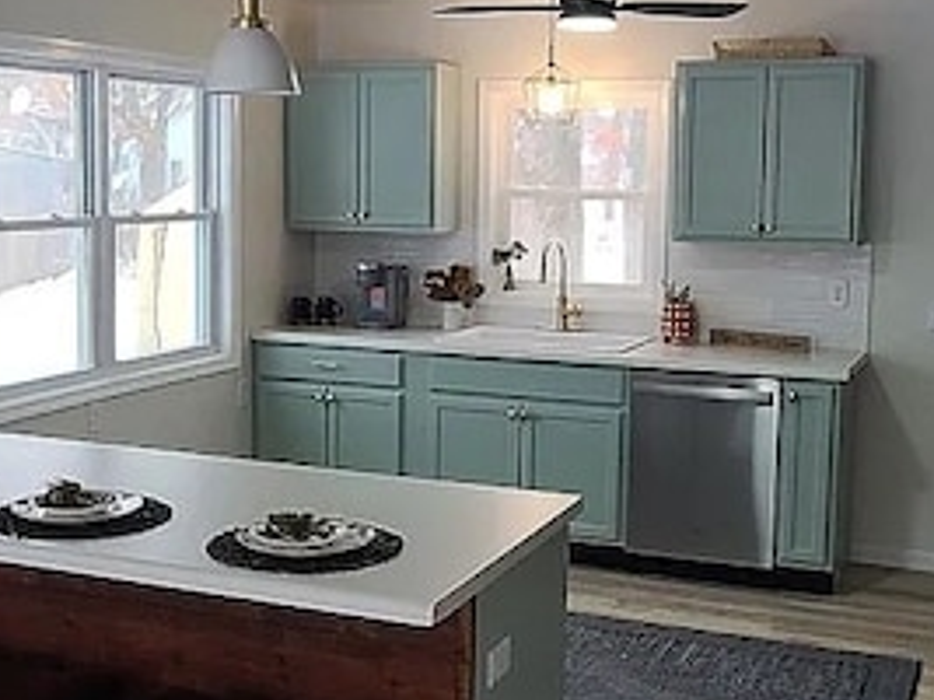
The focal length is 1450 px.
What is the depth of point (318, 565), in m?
2.703
